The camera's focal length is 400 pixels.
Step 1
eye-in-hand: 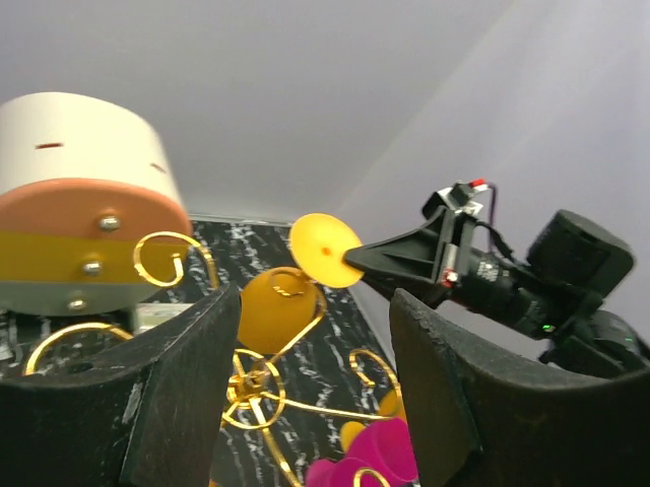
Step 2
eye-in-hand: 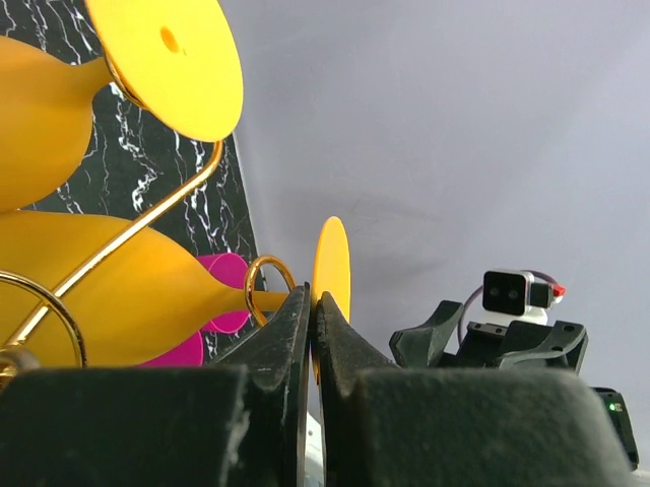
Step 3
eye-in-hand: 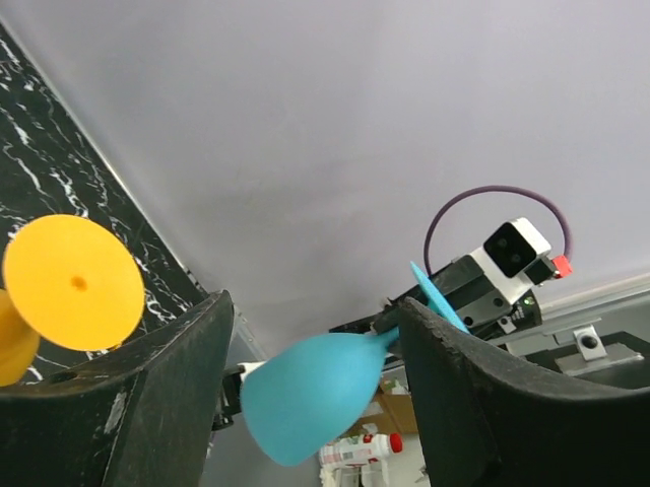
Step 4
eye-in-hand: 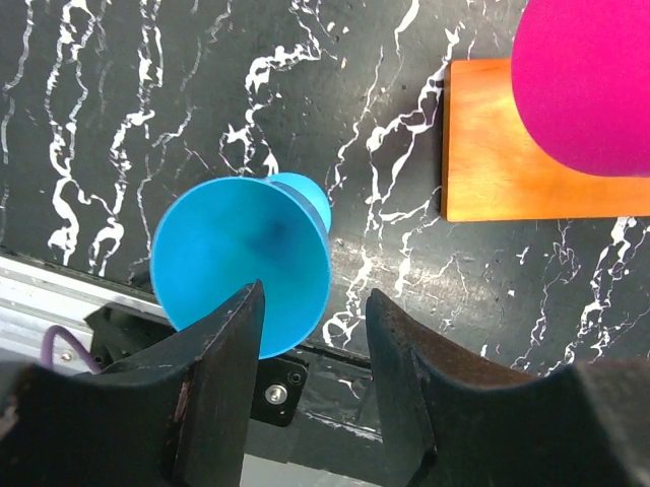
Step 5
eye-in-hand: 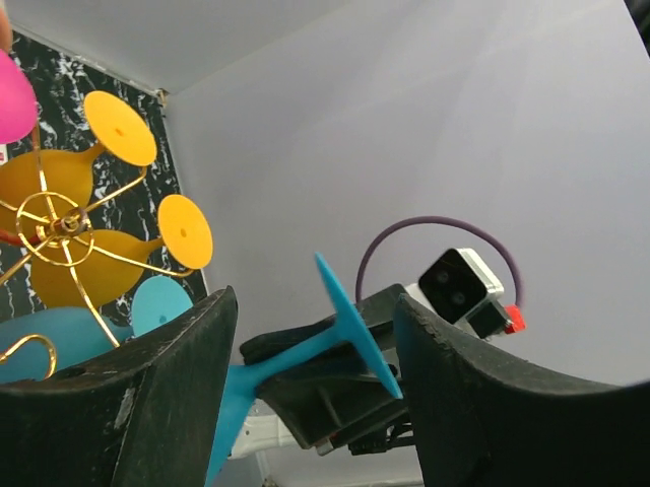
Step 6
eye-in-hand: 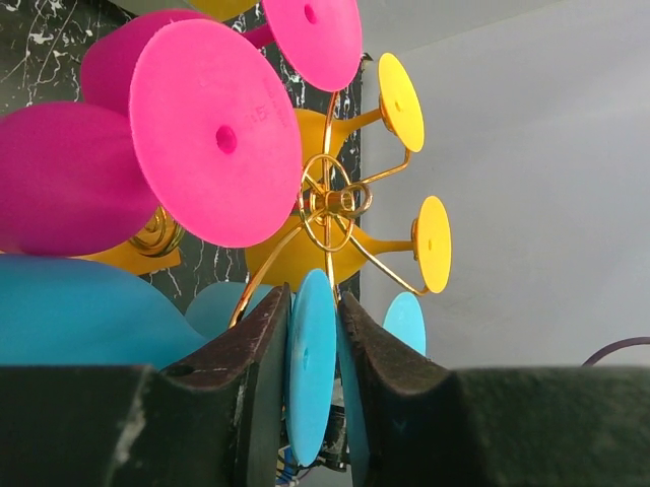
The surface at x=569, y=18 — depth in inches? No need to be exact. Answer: 29in.
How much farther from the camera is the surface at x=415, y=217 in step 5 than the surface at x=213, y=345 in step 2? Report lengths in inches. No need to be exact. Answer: 7in.
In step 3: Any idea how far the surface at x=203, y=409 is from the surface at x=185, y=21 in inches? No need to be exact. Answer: 26in.
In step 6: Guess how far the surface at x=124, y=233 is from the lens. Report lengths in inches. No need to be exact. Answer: 8in.
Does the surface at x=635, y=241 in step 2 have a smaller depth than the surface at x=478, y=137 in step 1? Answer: Yep.
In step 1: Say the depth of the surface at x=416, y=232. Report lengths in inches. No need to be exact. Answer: 15in.
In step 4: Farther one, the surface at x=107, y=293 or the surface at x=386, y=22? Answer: The surface at x=107, y=293.
